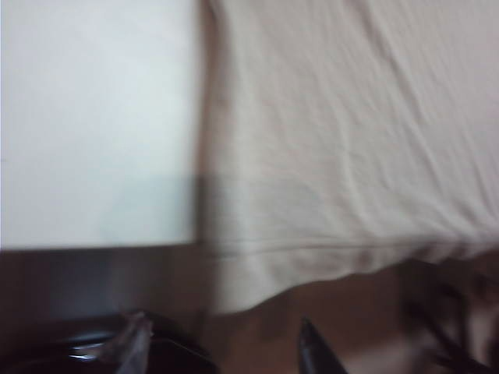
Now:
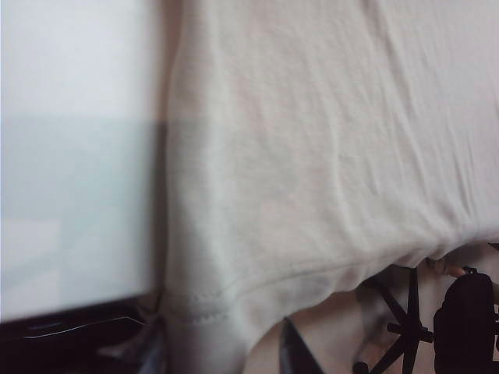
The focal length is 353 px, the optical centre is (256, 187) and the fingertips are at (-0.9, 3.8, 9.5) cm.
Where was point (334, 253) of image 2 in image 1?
[348, 233]
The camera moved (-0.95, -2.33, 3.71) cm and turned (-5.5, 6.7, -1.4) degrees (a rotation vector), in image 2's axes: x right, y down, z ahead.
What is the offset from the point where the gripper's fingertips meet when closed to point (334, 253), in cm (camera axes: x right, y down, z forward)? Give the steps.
Match in image 1: (348, 233)
Lens distortion: small
With the camera's turn undone = (348, 233) rotated by (5.5, -6.7, 1.4) degrees = (304, 200)
Shift in y = 200 - 253 = -53 px
Pixels from centre = 200 - 187 = 13 px
Depth = (focal length · move down - pixels from centre · move ahead) / shift = (353 · (-2.33) - 13 · 3.71) / (-53) = (-822.49 - 48.23) / (-53) = -870.72 / (-53) = 16.4 cm
Right of the camera = (x - centre x) · depth / focal length = (334 - 256) · 16.4 / 353 = 3.6 cm
Down from the camera = (y - centre y) · depth / focal length = (253 - 187) · 16.4 / 353 = 3.1 cm
From the fingertips = (right, down, depth) - fingertips = (3.6, 3.1, 16.4) - (-0.9, 3.8, 9.5) = (4.5, -0.7, 6.9) cm
Would the fingertips close on that exact spot? no
